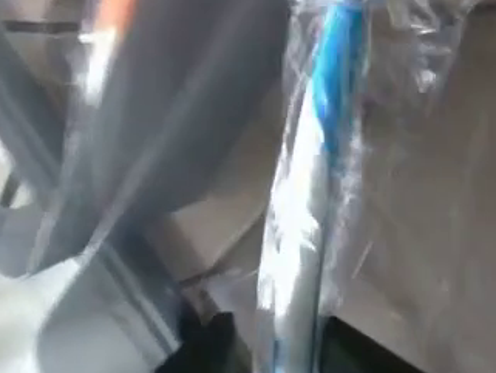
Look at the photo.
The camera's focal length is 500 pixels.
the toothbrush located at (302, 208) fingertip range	3.2 centimetres
